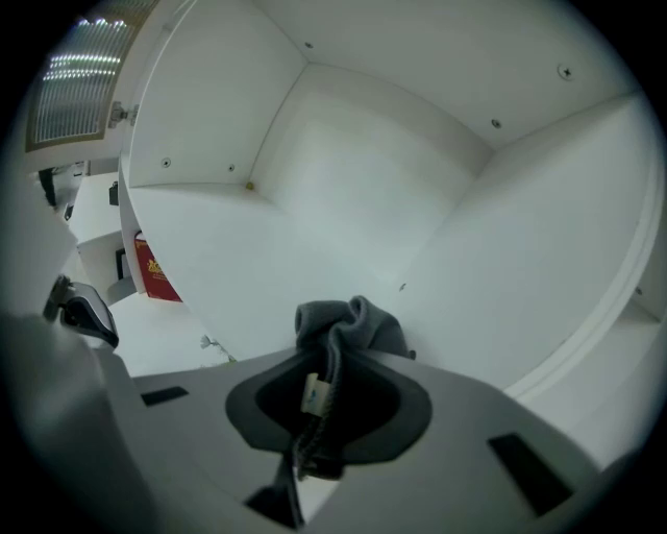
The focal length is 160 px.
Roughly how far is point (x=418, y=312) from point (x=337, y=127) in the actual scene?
~309 millimeters
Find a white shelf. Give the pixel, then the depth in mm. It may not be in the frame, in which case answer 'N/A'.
(x=313, y=240), 280 millimeters
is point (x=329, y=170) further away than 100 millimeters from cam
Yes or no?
Yes
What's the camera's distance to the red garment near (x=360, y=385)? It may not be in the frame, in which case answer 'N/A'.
N/A
